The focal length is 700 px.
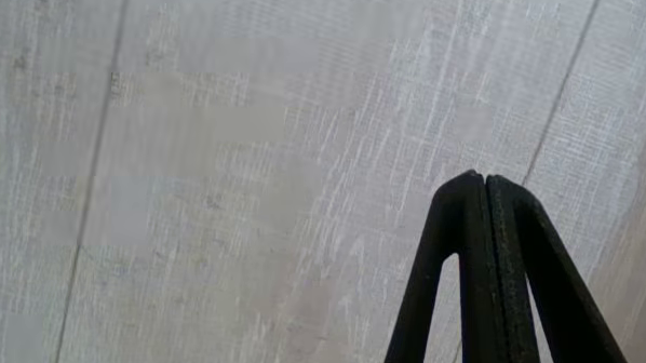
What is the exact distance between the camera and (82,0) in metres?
0.297

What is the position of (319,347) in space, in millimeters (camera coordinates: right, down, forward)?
(-1, 83, 350)

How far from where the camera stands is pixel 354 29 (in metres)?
0.298

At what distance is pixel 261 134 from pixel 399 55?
6.9cm

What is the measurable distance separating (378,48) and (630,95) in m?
0.117

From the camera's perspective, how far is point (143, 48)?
0.303 m

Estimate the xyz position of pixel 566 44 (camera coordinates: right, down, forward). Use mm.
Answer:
(107, -60, 298)

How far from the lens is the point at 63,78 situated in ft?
1.012

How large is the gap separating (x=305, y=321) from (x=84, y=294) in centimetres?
10.3

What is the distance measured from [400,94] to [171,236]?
0.402 feet

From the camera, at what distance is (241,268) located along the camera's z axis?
0.336 meters

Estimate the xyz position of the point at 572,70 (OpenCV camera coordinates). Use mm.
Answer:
(111, -49, 302)

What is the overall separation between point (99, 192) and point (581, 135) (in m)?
0.218

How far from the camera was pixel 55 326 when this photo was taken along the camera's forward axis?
1.140ft

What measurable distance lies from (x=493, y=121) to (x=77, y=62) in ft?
0.579

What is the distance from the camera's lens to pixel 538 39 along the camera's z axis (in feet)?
0.976

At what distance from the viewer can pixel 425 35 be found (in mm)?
298

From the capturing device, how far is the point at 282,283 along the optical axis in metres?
0.339
